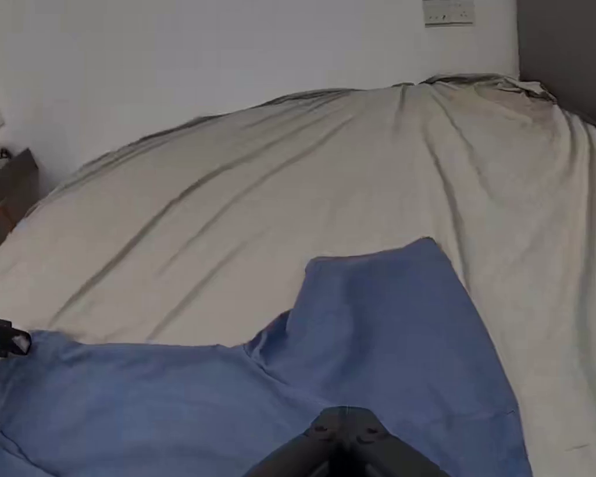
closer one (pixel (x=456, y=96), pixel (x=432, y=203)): pixel (x=432, y=203)
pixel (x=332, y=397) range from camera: 231mm
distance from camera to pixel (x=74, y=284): 506mm
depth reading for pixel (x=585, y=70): 533mm
